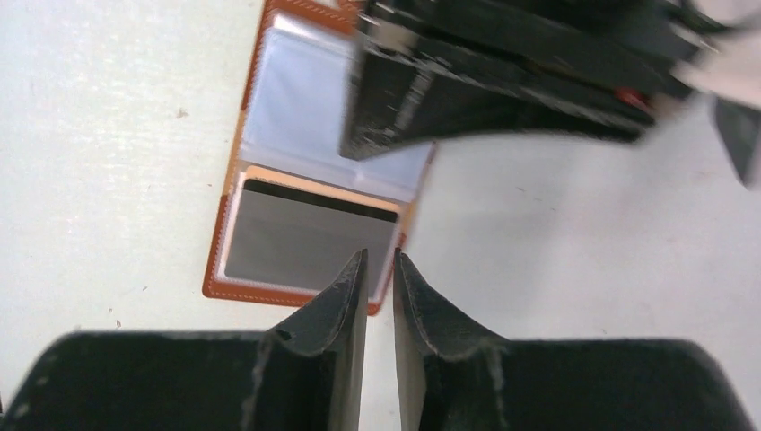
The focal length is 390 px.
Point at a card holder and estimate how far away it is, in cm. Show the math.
Pixel: (315, 206)
Edges: (235, 138), (422, 180)
Size in the image = √((422 - 235)² + (180 - 138)²) = 192 px
Real size ≈ 10.0 cm
Depth = focal length · real size / size in the image = 390 · 10.0 / 192 = 20.3 cm
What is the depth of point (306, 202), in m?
0.203
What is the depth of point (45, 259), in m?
0.187
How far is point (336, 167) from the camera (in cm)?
20.1
